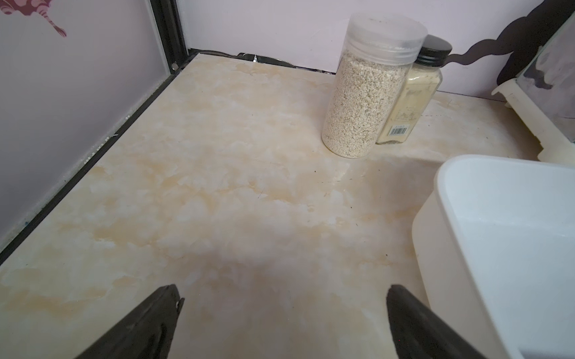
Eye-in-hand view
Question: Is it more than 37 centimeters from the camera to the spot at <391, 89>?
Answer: Nope

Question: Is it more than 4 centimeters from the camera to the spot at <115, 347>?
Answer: Yep

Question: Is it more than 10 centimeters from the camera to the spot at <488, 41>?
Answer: Yep

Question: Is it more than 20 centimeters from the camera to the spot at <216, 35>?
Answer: Yep

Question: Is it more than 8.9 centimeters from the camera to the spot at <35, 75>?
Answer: Yep

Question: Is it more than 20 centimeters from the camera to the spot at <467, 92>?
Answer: Yep

